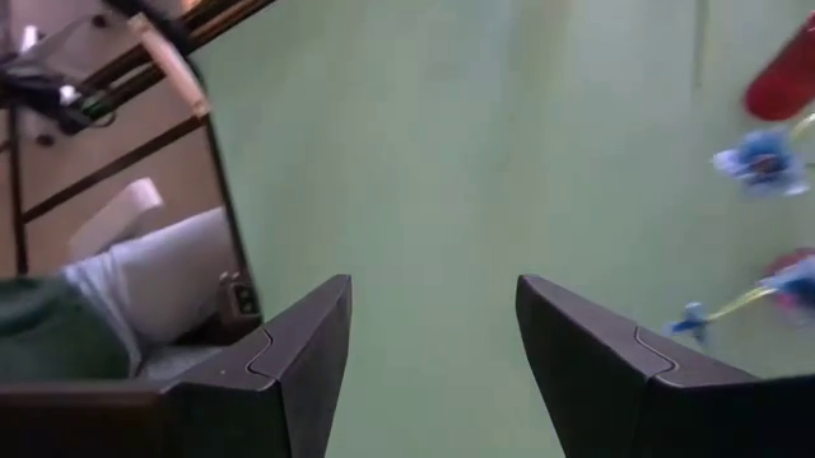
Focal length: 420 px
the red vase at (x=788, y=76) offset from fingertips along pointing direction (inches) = 11
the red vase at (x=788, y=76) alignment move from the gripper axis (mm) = right by 316 / up by 52
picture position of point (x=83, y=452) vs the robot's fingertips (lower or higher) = lower
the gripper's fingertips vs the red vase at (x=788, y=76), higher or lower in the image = lower
